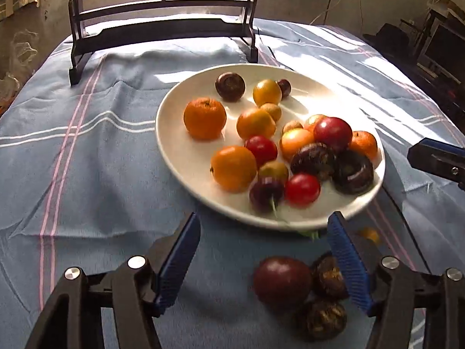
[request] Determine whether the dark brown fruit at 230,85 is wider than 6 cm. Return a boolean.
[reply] False
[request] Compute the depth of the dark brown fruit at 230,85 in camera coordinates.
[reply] 28.9 cm
